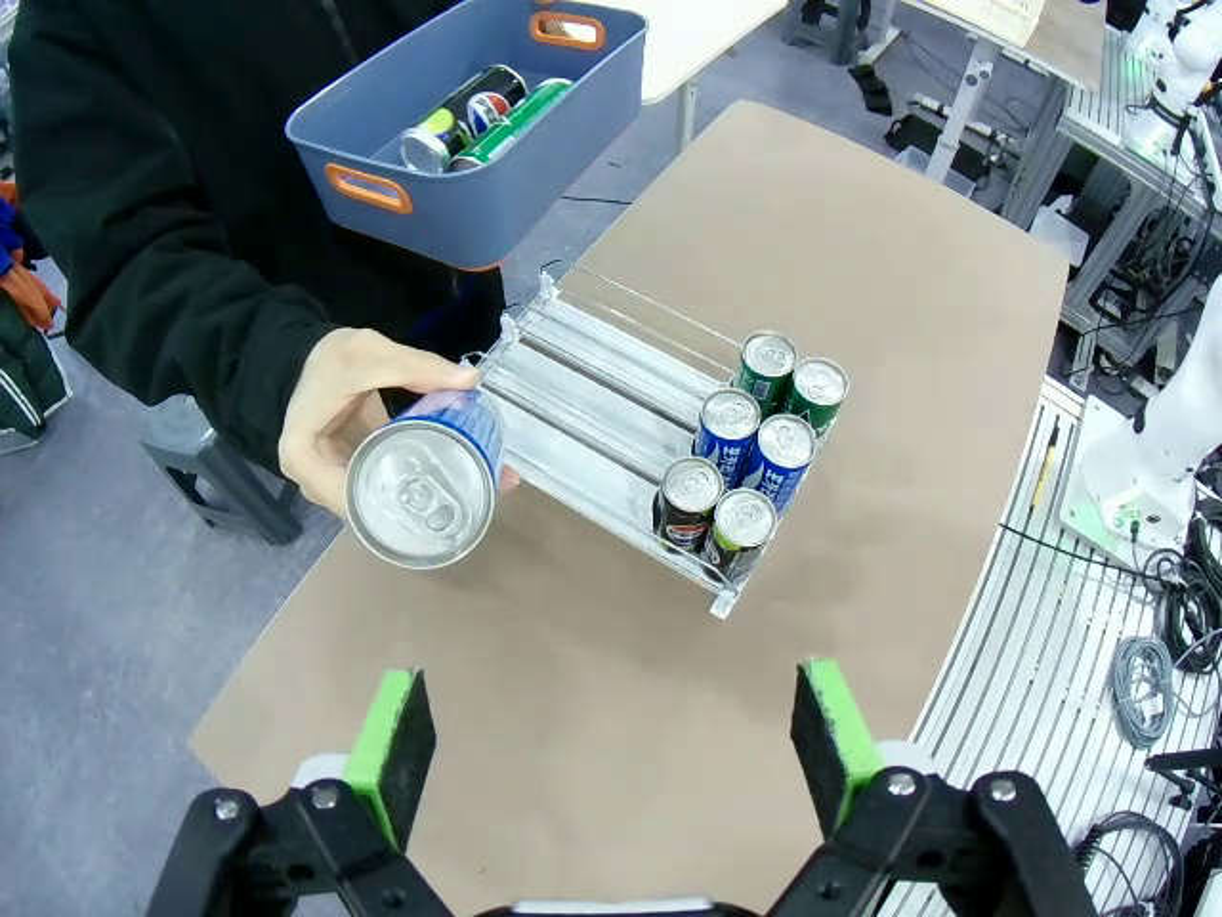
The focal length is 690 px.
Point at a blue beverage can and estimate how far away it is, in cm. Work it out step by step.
Location: (783, 453)
Edges: (754, 450), (806, 471)
Size in the image = √((806 - 754)² + (471 - 450)²) = 56 px
Real size ≈ 4.7 cm
Depth = focal length · real size / size in the image = 690 · 4.7 / 56 = 57.9 cm
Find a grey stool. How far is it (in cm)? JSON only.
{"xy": [180, 438], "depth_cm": 126.4}
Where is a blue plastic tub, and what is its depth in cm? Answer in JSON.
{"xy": [464, 218], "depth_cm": 43.3}
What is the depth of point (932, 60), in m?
2.627
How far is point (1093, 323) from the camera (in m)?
1.713
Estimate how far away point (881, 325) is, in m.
0.799
